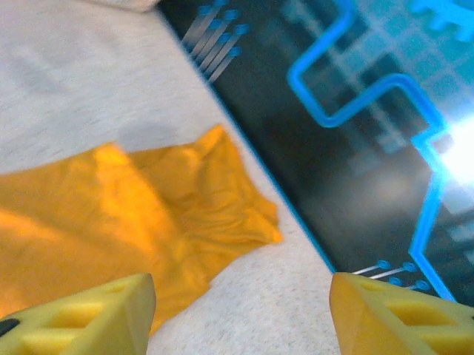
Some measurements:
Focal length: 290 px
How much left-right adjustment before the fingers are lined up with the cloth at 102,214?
6.6 in left
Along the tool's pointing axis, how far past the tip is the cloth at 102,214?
9.0 in
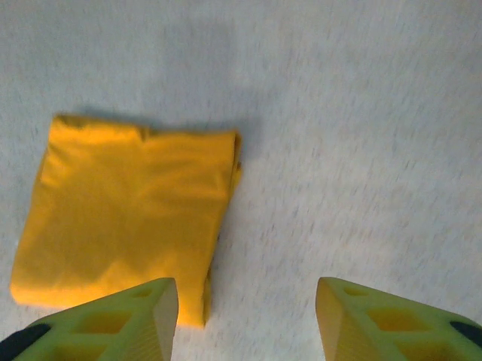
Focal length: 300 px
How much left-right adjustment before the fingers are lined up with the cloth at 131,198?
5.1 in left
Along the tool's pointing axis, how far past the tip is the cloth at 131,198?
8.8 in
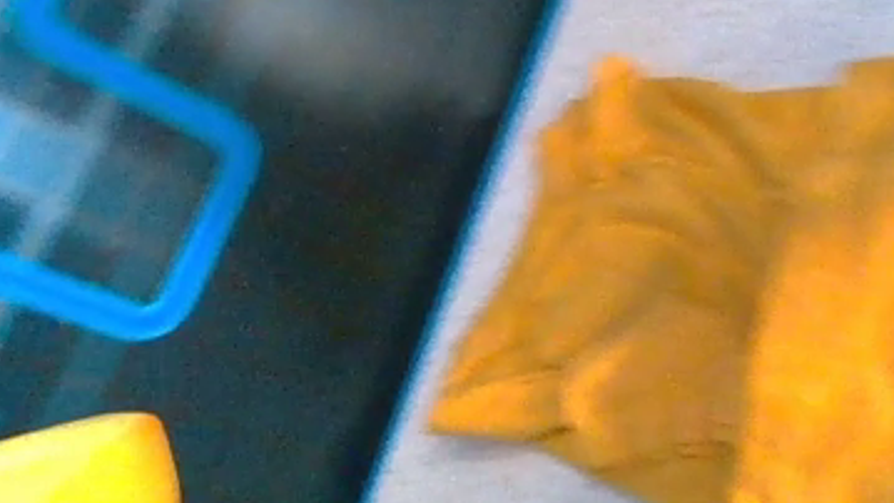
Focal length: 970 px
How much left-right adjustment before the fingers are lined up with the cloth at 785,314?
3.3 in right
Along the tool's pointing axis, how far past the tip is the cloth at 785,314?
10.0 in
